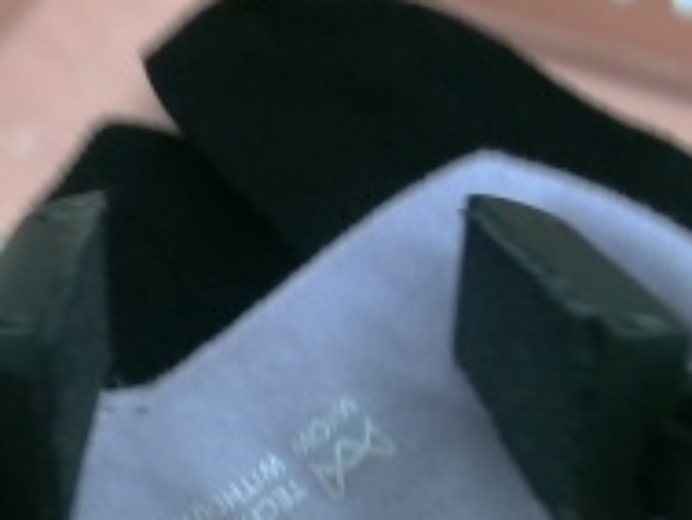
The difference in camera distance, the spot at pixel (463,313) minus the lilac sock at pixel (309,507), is -0.8 inches.
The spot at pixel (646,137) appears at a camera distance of 7.4 inches.
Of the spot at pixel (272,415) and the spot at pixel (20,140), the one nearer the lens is the spot at pixel (272,415).
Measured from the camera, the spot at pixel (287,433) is 5.1 inches away.
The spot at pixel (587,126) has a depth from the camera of 7.5 inches.
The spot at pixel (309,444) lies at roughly 5.1 inches from the camera.
